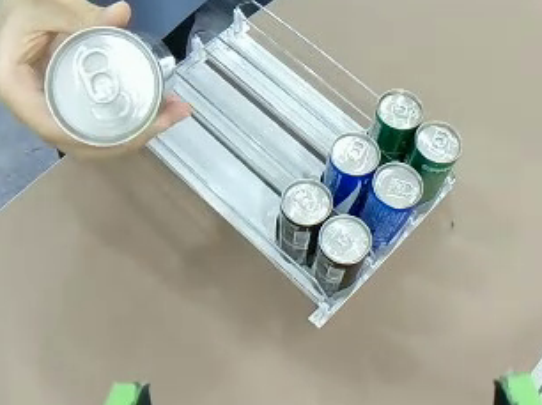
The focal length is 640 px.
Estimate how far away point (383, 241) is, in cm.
68.7
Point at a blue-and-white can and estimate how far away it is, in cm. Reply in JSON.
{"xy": [395, 191], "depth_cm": 62.5}
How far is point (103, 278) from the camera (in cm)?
69.4
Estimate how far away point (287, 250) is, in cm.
68.1
